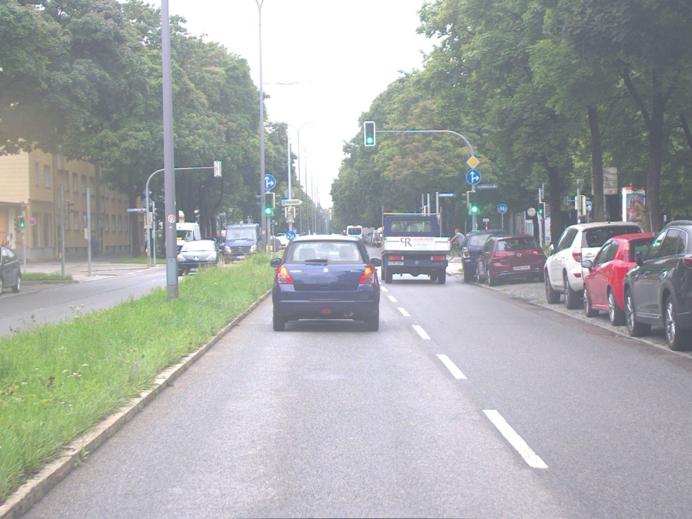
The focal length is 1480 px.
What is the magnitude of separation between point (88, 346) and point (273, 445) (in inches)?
162

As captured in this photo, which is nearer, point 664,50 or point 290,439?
point 290,439

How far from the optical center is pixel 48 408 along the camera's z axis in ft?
30.9

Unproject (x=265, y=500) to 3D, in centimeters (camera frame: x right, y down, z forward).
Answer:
(-47, 140, 865)

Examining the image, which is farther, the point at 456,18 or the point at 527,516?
the point at 456,18

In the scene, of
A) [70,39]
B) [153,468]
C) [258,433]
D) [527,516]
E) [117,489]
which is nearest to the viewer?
[527,516]

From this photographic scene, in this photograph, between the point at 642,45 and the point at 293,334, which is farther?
the point at 642,45

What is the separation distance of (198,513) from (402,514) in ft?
3.72

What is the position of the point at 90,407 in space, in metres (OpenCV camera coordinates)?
(-1.78, 1.02, 10.30)

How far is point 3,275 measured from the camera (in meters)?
44.0

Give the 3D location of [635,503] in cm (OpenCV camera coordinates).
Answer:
(167, 140, 856)

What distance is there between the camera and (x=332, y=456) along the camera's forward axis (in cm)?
1025

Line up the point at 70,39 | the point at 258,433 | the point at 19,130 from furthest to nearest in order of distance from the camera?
1. the point at 19,130
2. the point at 70,39
3. the point at 258,433

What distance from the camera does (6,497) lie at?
25.0 ft

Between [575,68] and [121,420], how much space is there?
22474 millimetres

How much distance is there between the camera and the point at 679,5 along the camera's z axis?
2476 cm

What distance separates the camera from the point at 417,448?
10623mm

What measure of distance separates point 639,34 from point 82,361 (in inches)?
551

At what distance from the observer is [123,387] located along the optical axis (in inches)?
464

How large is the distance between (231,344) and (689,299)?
6.09 meters

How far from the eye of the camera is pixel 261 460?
998 cm

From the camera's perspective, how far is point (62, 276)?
2167 inches

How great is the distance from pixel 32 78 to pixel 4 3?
11.5 metres
